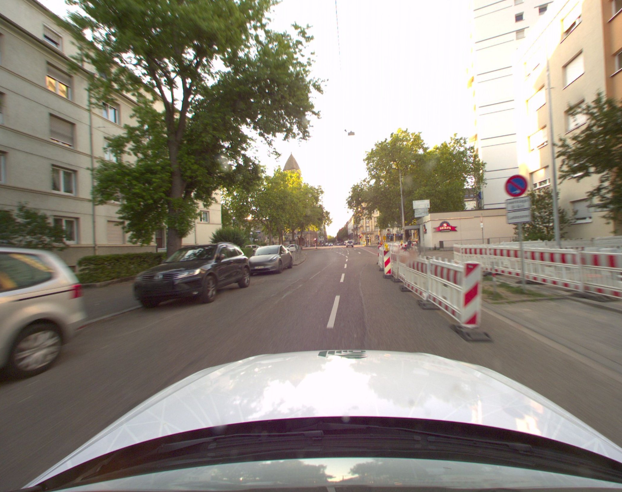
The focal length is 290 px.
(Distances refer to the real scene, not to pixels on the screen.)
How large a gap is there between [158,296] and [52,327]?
340 cm

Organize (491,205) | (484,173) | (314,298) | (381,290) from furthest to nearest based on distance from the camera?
(491,205)
(484,173)
(381,290)
(314,298)

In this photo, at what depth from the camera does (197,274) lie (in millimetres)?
8002

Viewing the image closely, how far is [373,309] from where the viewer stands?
661cm

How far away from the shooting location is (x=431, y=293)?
660cm

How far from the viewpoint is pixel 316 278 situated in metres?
12.8

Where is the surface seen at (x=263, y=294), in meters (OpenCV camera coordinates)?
(-1.43, 1.50, 9.23)

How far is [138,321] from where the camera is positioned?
7.06 metres

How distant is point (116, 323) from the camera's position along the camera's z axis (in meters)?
7.20

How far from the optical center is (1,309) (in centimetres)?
376

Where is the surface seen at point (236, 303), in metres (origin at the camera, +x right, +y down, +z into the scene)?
(-1.96, 1.54, 8.08)

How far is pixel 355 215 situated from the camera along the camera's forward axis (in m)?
55.4

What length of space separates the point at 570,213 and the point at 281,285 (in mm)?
18091

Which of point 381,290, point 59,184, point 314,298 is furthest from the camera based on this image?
point 59,184

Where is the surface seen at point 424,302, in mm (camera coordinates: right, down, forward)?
(2718, 1323, 6634)

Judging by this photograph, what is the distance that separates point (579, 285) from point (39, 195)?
24.7 metres

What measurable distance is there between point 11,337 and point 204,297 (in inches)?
176

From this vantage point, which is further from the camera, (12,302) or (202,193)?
(202,193)

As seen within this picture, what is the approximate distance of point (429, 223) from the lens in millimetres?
33837

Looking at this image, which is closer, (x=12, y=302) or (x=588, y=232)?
(x=12, y=302)

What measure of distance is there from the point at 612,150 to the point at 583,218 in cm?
864

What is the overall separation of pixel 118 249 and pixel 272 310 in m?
21.0

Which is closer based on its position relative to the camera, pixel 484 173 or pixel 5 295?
pixel 5 295
